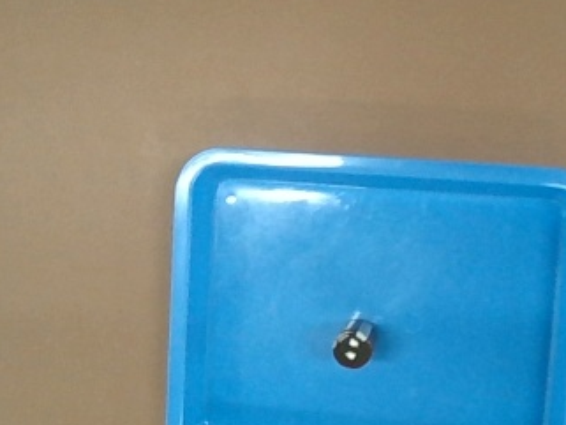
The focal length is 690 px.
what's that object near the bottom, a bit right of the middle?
it's a small, shiny, silvery cylinder with a dark end facing the camera.
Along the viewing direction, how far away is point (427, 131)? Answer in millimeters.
Roughly 547 mm from the viewpoint.
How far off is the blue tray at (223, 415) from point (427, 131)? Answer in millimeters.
It comes to 295 mm.
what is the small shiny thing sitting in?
in a blue tray
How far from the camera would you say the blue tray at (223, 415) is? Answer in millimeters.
About 587 mm from the camera.
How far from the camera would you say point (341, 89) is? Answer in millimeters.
About 560 mm.
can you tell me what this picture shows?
a small shiny metallic cylinder lies in a blue tray with rounded corners on a plain brown surface.
